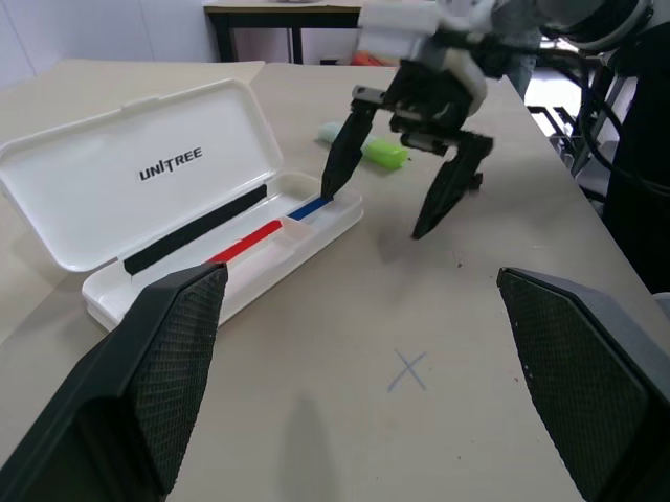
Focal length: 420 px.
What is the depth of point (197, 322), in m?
0.081
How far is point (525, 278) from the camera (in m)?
0.091
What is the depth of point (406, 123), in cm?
27.0
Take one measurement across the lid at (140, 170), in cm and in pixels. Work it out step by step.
Physical size ≈ 17.4 cm
Endpoints: (24, 215), (267, 123)
Size in pixels = √((267 - 24)² + (215 - 123)²) = 260 px
